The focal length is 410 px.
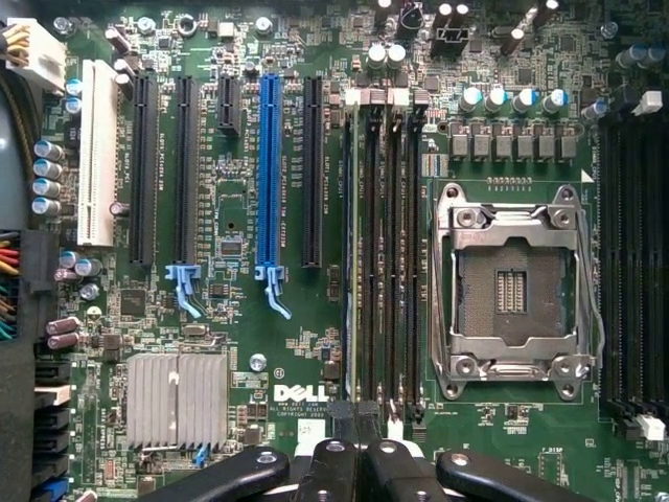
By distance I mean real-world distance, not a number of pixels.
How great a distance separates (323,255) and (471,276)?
0.072m

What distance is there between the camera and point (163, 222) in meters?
0.201

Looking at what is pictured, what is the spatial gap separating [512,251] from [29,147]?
9.40 inches

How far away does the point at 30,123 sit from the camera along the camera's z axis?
0.646 ft

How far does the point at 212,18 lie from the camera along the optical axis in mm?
203

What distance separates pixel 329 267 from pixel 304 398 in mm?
65

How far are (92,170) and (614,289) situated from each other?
252 millimetres

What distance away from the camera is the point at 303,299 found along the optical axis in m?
0.199

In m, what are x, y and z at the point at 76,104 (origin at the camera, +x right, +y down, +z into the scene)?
(-0.122, -0.072, 0.194)

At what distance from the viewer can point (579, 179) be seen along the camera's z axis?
0.200 m

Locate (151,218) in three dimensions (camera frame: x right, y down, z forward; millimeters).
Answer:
(-88, -18, 197)

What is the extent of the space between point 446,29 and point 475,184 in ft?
0.241

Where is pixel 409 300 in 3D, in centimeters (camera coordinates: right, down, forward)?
(3.6, 2.1, 19.6)

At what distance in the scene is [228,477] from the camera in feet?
0.264

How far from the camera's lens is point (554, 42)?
20.2 cm

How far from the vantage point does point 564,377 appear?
0.191 metres

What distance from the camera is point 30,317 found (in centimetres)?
18.1

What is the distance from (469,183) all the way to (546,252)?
1.93 inches
